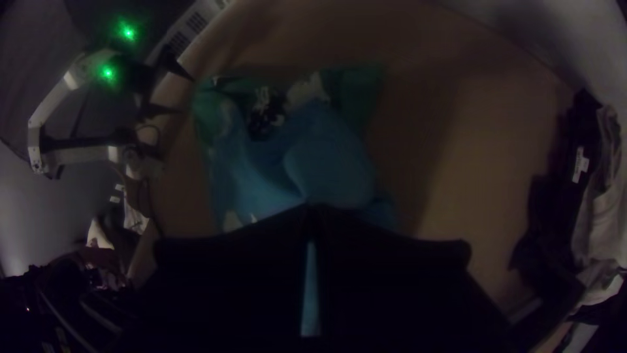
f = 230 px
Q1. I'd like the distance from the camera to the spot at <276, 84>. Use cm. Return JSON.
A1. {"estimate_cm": 40.9}

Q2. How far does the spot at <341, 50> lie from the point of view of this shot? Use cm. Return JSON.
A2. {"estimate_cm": 38.5}

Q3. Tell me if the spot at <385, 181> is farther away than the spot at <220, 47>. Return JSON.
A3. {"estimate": false}

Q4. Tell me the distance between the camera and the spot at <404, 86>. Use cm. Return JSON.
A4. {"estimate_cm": 32.0}

